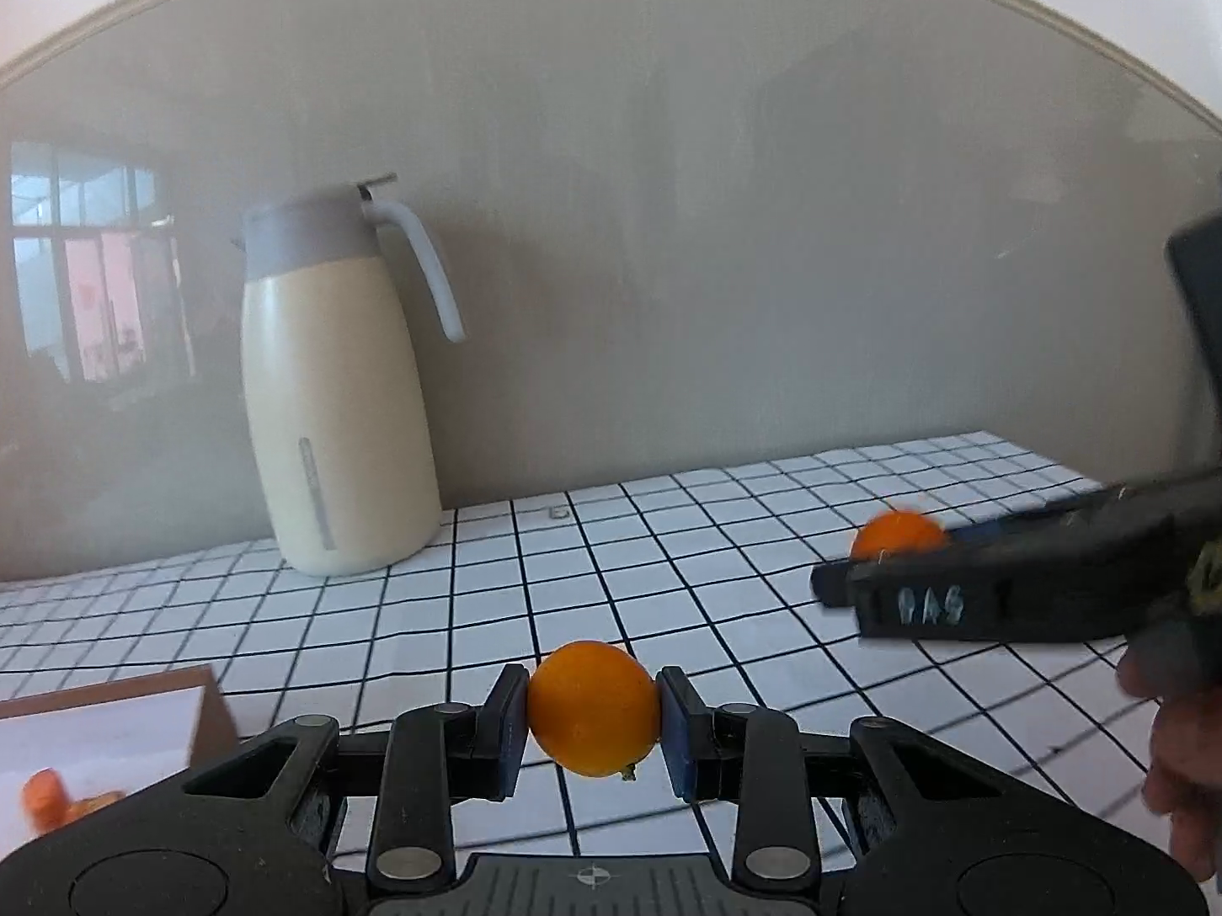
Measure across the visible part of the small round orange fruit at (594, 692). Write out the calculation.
Physical span: about 3.1 cm
Edge pixels: (589, 776), (597, 643)
Apparent span = sqrt((597 - 589)^2 + (776 - 643)^2) = 133 px
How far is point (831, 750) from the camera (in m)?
0.093
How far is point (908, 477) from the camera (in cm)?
50.8
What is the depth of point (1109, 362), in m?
0.625
